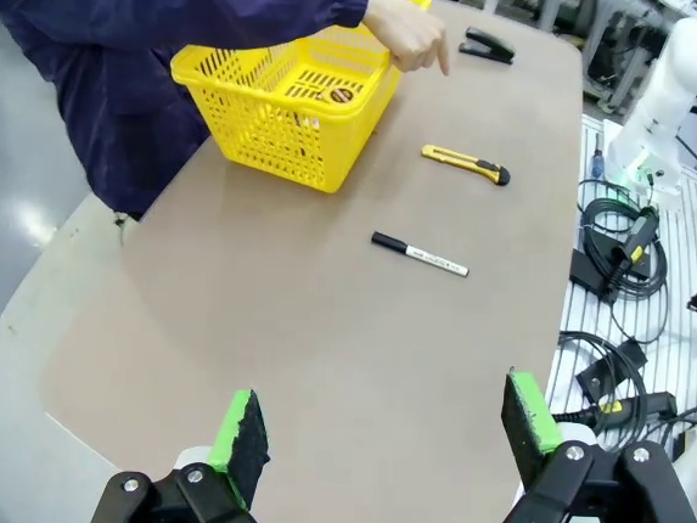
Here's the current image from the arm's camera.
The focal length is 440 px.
The distance from the camera to point (547, 353) is 51.9 cm.
Relative to the camera, point (322, 353) sits at a depth of 51.2 cm.
Of the two, point (114, 133) and point (61, 297), the one nearest the camera is point (114, 133).
Of point (144, 293) and point (315, 499), the one nearer the lens is point (315, 499).
The distance from point (144, 293) to point (547, 353) is 53.1 cm.
From the lens, point (119, 443) is about 44.1 cm away.
Measured in 3D, the distance from point (119, 443) to point (322, 353) is 27.2 cm.
